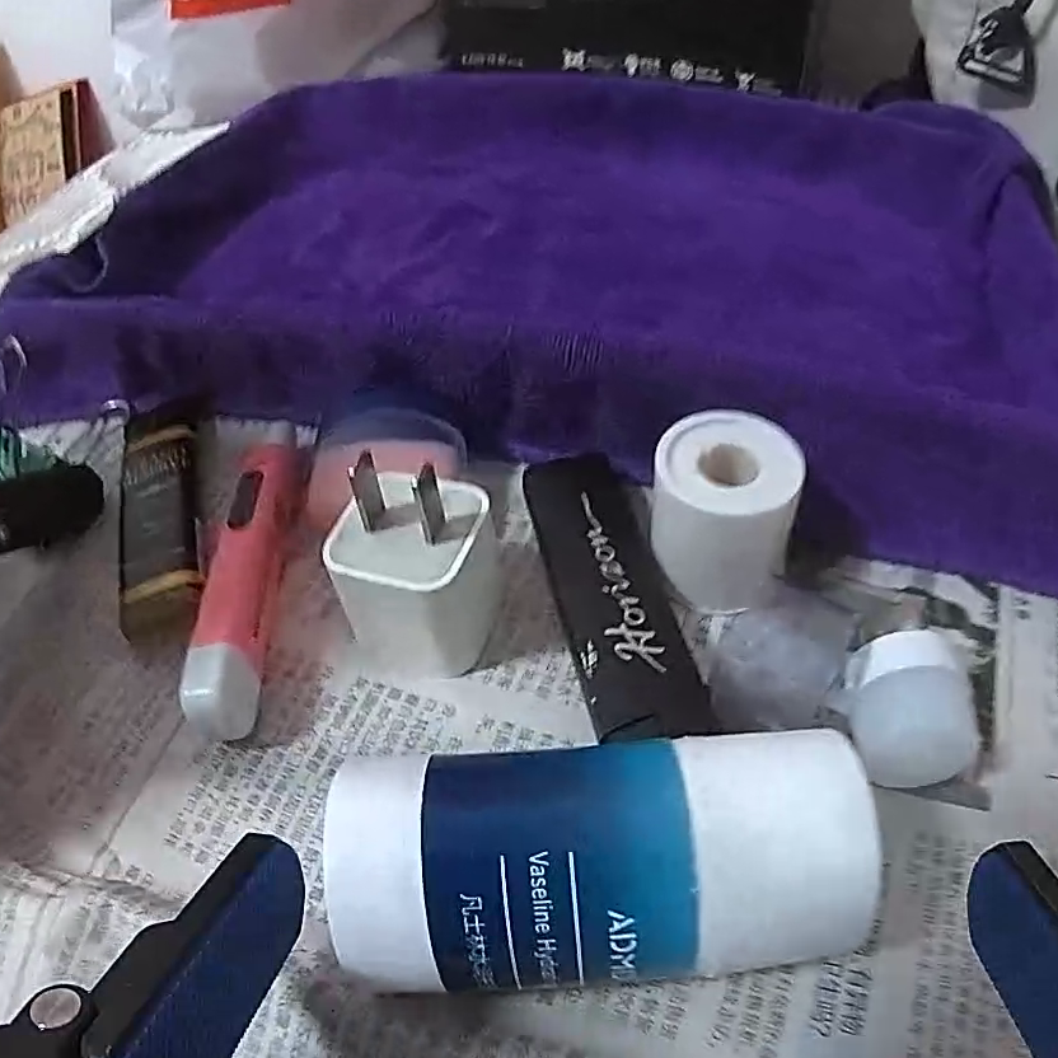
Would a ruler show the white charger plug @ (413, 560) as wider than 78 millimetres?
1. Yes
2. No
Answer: 2
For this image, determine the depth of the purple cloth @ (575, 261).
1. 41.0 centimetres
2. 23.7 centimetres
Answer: 2
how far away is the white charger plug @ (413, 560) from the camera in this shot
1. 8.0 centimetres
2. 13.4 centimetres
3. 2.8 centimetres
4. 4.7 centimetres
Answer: 2
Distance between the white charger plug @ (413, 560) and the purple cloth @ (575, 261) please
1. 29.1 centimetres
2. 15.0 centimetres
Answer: 2
